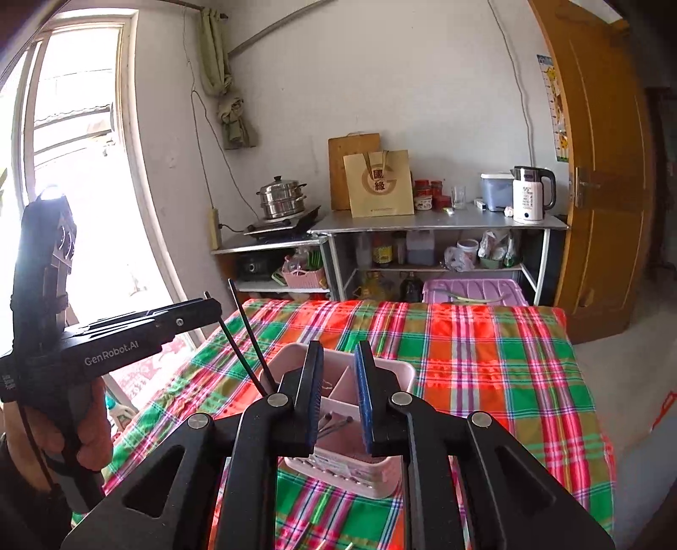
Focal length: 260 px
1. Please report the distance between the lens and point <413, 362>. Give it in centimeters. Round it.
approximately 41 centimeters
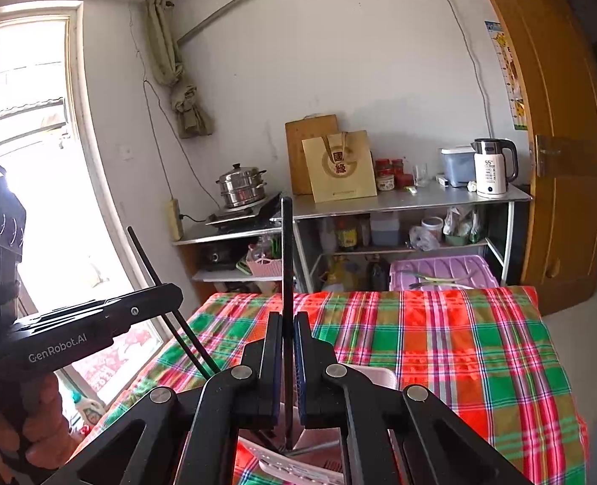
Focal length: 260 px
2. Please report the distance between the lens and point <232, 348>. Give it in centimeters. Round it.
approximately 47 centimeters
